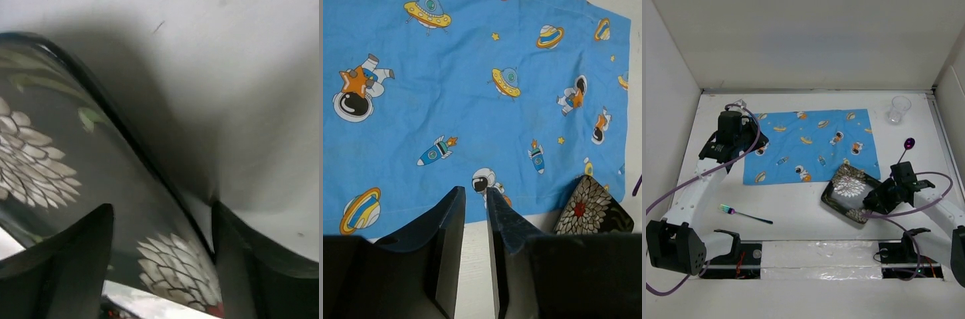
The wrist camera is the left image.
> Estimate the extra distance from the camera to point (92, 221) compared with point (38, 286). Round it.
Depth difference is 5 cm.
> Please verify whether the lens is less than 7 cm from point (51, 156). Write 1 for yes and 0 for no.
0
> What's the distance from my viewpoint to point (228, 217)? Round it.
11 cm from the camera.
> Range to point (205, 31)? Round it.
It's about 8 cm away.
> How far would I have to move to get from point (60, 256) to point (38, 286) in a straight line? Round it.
The distance is about 2 cm.
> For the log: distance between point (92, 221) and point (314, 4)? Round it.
It comes to 10 cm.
